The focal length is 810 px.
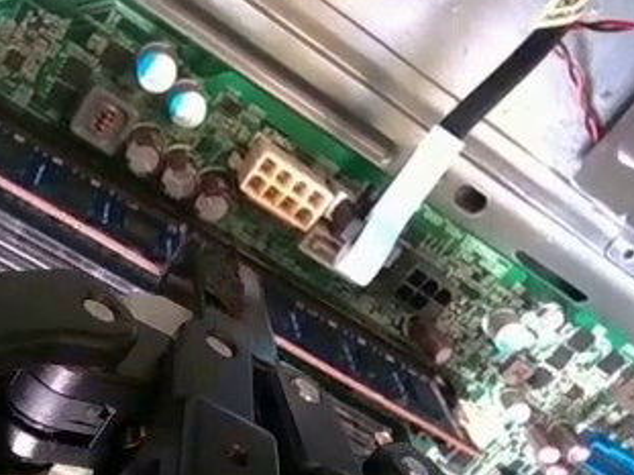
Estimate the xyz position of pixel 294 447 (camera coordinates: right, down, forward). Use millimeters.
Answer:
(-3, 29, 109)

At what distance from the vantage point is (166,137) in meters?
0.174

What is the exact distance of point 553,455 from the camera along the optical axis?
0.220m

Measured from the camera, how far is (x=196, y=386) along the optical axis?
0.106 meters

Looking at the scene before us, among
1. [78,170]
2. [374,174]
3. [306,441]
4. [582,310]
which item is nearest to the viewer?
[306,441]

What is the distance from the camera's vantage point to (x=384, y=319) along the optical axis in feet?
0.672

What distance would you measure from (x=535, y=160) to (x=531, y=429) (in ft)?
0.235

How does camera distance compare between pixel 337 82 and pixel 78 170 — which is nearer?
pixel 78 170

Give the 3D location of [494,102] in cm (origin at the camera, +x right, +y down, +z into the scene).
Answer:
(3.5, -2.7, 17.4)

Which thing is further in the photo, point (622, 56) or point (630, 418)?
point (630, 418)

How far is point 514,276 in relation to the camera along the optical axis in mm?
208

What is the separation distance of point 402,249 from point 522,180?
38mm

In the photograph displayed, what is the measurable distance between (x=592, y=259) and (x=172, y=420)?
0.156 m

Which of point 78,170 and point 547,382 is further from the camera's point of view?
point 547,382

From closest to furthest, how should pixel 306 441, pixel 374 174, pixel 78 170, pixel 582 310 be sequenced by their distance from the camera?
pixel 306 441 < pixel 78 170 < pixel 374 174 < pixel 582 310

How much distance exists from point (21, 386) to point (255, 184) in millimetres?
87

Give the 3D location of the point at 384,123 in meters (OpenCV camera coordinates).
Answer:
(0.015, -0.026, 0.198)

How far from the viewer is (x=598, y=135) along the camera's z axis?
0.704 ft

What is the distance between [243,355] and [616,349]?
0.435 ft

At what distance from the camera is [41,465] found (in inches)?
3.97

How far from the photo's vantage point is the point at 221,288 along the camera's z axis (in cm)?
14.3

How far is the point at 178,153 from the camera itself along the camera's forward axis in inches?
6.81
